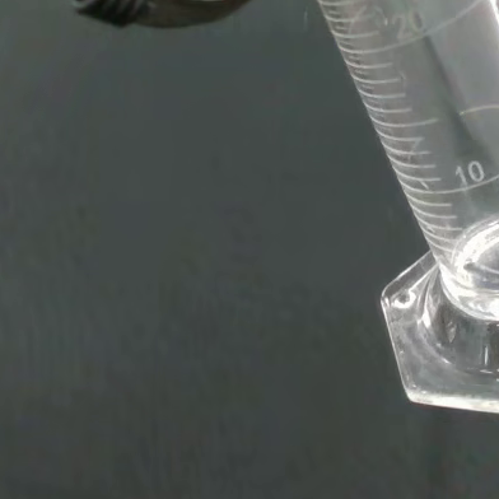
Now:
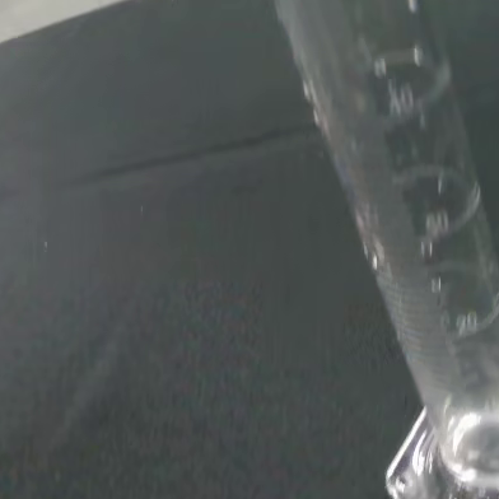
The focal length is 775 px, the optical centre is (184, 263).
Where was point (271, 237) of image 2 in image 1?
[205, 71]
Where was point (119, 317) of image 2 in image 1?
[64, 103]
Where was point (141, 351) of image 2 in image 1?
[87, 132]
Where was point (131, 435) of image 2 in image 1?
[79, 189]
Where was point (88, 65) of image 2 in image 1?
out of view
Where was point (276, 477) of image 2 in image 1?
[200, 232]
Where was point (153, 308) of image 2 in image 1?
[97, 102]
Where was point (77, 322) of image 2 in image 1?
[23, 98]
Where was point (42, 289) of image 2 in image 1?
out of view
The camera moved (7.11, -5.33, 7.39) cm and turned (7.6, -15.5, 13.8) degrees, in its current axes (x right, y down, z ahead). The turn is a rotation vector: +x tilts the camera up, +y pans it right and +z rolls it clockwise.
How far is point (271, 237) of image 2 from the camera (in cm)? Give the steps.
In image 1: (205, 71)
Lens distortion: small
Without the rotation = (205, 71) rotated by (-7.6, 15.5, -13.8) degrees = (381, 147)
Parallax in x = 381 − 271 = 110 px
Pixels from centre = 381 − 184 = 197 px
Depth = (focal length × move right − pixels from centre × move ahead) ÷ parallax = (775 × 7.11 − 197 × 7.39) ÷ 110 = (5510.25 − 1455.83) ÷ 110 = 4054.42 ÷ 110 = 36.9 cm
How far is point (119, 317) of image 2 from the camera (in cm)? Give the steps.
In image 1: (64, 103)
Lens distortion: small
Without the rotation = (64, 103) rotated by (-7.6, 15.5, -13.8) degrees = (252, 216)
Parallax in x = 252 − 119 = 133 px
Pixels from centre = 252 − 184 = 68 px
Depth = (focal length × move right − pixels from centre × move ahead) ÷ parallax = (775 × 7.11 − 68 × 7.39) ÷ 133 = (5510.25 − 502.52) ÷ 133 = 5007.73 ÷ 133 = 37.7 cm
